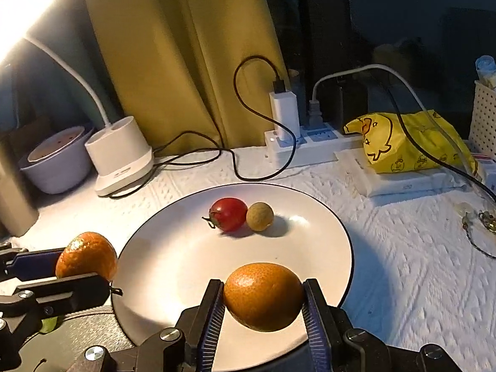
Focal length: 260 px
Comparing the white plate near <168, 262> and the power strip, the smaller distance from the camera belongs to the white plate.
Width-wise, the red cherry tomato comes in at 3.2 centimeters.
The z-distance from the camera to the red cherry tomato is 22.1 centimeters.
